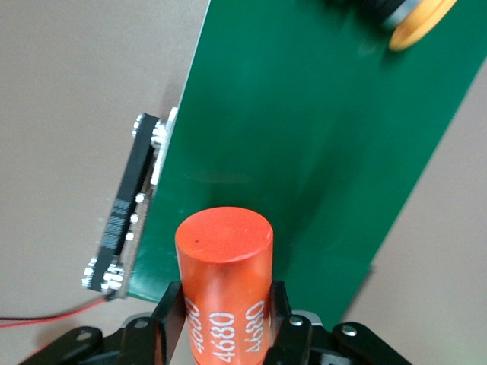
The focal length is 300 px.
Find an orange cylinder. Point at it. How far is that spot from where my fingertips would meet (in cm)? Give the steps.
Where the fingertips would meet: pixel (227, 297), depth ≈ 16.4 cm
Orange cylinder: pixel (224, 242), depth ≈ 13.1 cm
Ahead = object depth - fingertip depth = 13.1 - 16.4 = -3.3 cm
Right of the fingertips ≈ 0.1 cm
Down from the fingertips ≈ -3.7 cm
Distance = √(ahead² + right² + down²) = √((-3.3)² + 0.1² + (-3.7)²) = 5.0 cm
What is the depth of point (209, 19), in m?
0.15
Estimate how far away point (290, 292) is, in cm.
20.1
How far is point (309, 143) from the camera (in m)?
0.17
